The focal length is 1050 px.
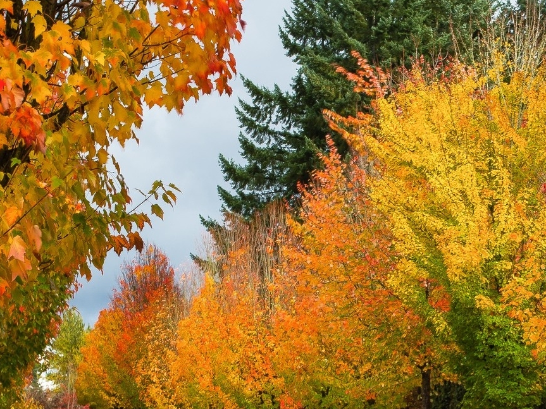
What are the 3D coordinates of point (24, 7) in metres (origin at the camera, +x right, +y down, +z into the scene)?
(-1.59, -1.27, 6.68)

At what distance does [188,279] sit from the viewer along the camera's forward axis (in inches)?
2611

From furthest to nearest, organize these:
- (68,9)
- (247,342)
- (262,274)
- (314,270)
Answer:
(262,274)
(247,342)
(314,270)
(68,9)

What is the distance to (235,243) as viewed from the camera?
2273 inches

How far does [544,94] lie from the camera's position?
26.5m

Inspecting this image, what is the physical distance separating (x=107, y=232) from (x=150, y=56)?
131 centimetres

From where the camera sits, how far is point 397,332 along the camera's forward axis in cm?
2718

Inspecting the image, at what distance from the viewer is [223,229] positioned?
62373 mm

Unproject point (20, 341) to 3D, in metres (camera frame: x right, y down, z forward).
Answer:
(-3.59, 1.94, 14.79)

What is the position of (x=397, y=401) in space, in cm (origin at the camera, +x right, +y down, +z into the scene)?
(364, 577, 3114)

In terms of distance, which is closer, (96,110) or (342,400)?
(96,110)

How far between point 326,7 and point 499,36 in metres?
18.4

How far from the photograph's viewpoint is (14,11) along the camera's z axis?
8.00m

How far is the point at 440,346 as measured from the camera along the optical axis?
26.3m

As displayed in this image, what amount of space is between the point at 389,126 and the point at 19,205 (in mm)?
21419

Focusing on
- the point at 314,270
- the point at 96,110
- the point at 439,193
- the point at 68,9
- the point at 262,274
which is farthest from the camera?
the point at 262,274

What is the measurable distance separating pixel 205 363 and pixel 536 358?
2759 cm

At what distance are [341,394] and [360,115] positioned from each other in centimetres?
900

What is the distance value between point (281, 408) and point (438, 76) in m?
14.7

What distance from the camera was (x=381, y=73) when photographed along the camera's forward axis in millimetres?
36054

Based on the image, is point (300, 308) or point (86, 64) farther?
point (300, 308)

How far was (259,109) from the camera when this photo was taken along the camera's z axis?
188 feet

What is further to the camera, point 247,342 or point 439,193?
point 247,342
